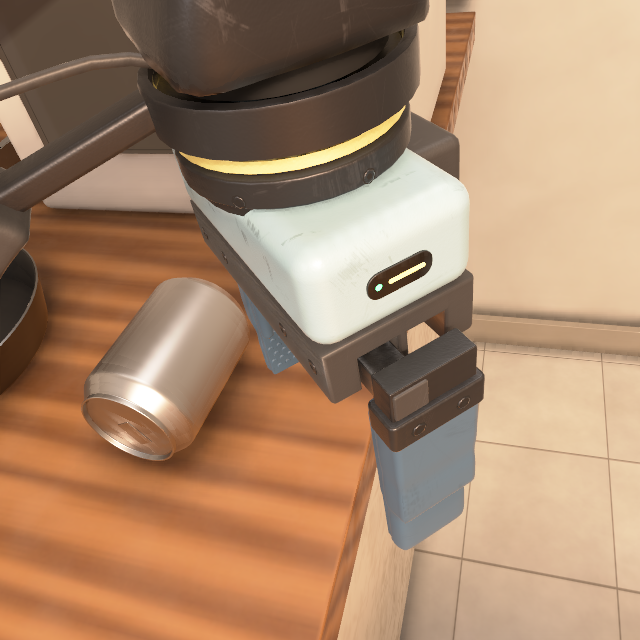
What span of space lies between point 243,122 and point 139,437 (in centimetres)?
36.0

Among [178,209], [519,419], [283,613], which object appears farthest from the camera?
[519,419]

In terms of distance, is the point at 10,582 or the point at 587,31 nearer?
the point at 10,582

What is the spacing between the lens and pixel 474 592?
48.37 inches

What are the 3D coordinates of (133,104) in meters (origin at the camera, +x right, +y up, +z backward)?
(-0.044, 0.051, -0.144)

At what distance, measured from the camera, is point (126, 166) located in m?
0.682

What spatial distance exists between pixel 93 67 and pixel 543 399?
1552 mm

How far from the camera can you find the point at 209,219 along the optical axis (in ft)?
0.636

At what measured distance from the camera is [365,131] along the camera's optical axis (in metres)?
0.134

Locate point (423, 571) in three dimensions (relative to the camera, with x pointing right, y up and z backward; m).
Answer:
(0.217, -0.528, -1.273)

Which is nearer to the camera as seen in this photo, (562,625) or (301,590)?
(301,590)

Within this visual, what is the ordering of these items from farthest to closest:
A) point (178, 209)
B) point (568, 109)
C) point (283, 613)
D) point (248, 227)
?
1. point (568, 109)
2. point (178, 209)
3. point (283, 613)
4. point (248, 227)

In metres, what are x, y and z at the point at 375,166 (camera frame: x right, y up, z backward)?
(0.013, 0.037, -0.146)

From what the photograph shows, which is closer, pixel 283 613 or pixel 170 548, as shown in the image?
pixel 283 613

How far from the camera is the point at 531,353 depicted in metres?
1.649

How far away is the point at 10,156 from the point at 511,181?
3.333 feet

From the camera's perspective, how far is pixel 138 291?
62.6cm

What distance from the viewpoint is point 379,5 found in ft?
0.397

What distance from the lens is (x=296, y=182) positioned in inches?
5.51

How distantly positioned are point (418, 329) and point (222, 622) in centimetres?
74.7

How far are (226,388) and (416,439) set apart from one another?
14.36 inches

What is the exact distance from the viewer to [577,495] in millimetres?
1343

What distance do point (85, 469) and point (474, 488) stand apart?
109.6 cm
